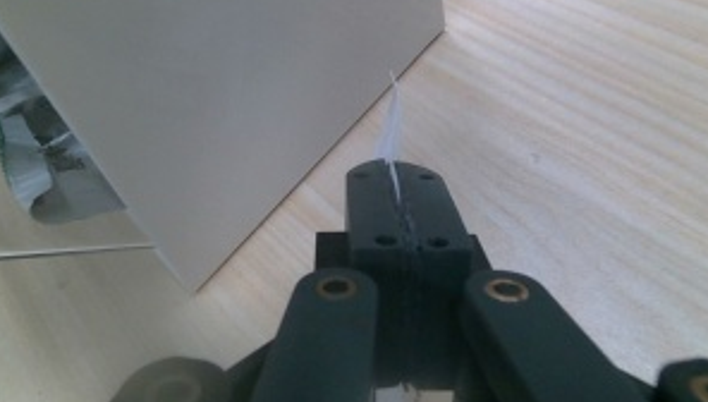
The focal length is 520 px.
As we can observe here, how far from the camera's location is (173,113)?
119 mm

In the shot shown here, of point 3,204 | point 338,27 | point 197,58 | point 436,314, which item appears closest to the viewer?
point 436,314

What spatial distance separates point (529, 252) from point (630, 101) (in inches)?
2.24

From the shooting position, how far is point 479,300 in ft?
0.231

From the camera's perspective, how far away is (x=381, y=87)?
174 mm

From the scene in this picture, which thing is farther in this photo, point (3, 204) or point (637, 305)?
point (3, 204)

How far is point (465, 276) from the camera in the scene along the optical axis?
82 millimetres

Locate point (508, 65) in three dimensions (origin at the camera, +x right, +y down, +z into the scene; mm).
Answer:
(52, -45, 172)

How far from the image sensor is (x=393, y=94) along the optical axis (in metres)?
0.178

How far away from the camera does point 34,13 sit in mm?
86

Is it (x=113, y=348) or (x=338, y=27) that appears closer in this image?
(x=338, y=27)

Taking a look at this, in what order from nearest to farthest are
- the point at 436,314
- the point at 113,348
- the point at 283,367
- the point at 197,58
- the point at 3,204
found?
the point at 283,367, the point at 436,314, the point at 197,58, the point at 113,348, the point at 3,204

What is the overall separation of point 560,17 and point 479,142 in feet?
0.182

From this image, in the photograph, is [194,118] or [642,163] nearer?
[194,118]

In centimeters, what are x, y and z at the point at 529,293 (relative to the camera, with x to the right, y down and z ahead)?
(2.4, 1.2, 7.2)

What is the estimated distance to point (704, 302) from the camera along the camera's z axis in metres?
0.129

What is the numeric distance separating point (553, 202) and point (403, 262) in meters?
0.083

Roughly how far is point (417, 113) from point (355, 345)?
0.124 m

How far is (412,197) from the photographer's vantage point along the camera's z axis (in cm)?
9.9

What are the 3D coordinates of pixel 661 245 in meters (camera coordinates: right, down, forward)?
(0.080, 0.011, 0.137)

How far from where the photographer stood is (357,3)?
14.4 centimetres

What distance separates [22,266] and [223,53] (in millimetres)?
129

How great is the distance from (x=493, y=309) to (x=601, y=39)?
13.5cm
